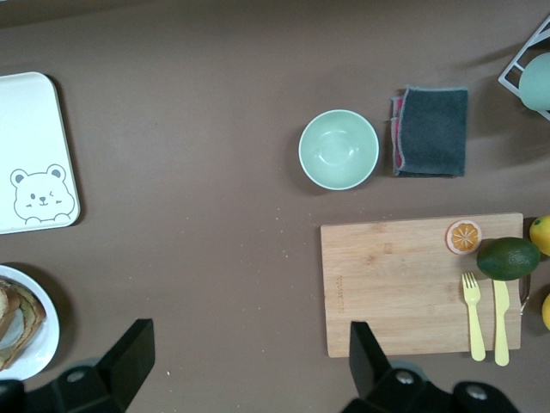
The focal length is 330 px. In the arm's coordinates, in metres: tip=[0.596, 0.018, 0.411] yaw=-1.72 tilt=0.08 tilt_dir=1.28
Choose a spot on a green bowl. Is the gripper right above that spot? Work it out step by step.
Green bowl: at (339, 150)
Spot straight below the gripper: (286, 217)
Gap right in the image ≈ 0.087 m
Gap up in the image ≈ 0.112 m
Image right, in the arm's axes = (cos(yaw), sin(yaw)) = (cos(-1.72), sin(-1.72)) = (-0.149, -0.989)
Image up, in the arm's axes = (-sin(yaw), cos(yaw)) = (0.989, -0.149)
Move = gap right × image right + gap up × image up = 0.087 × (-0.149, -0.989) + 0.112 × (0.989, -0.149) = (0.098, -0.103) m
Goal = tip + move = (0.596, 0.018) + (0.098, -0.103) = (0.694, -0.085) m
Distance to move = √(0.098² + (-0.103)²) = 0.142 m
Lined up (within 0.02 m)? 0.142 ≥ 0.02, so no
